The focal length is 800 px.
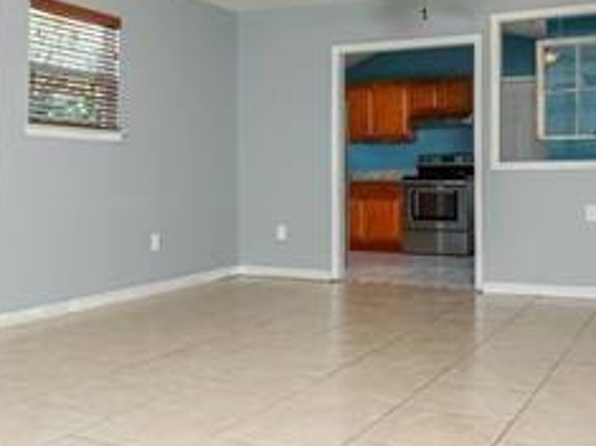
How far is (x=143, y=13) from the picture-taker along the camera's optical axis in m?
6.04

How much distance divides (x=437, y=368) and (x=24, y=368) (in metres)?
1.97

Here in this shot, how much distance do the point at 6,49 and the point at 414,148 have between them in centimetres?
601

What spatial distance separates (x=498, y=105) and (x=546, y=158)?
0.55 meters

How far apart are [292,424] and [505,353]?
1639mm

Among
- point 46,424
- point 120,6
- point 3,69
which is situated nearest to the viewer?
point 46,424

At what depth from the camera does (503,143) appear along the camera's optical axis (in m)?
6.35

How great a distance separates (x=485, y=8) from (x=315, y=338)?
315 centimetres

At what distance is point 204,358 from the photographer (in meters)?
4.11

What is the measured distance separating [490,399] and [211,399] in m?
1.15

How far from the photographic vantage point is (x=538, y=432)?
3004mm

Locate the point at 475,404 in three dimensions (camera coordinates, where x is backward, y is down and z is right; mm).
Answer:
(-3358, 719, 713)

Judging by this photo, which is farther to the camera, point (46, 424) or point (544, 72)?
point (544, 72)

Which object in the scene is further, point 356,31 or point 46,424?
point 356,31

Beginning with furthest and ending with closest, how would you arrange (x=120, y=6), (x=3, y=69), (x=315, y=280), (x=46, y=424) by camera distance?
(x=315, y=280) > (x=120, y=6) > (x=3, y=69) > (x=46, y=424)

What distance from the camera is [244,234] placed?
7.36 m

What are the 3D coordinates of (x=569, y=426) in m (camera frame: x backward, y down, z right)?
(-3.06, 0.73, 0.99)

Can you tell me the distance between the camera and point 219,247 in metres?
7.06

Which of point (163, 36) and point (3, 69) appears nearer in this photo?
point (3, 69)

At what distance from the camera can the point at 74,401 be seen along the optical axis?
3.32 metres

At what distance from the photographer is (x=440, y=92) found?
30.5 ft

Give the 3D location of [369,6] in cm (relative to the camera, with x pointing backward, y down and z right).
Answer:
(-670, -185, 60)

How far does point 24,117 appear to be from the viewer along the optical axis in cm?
498
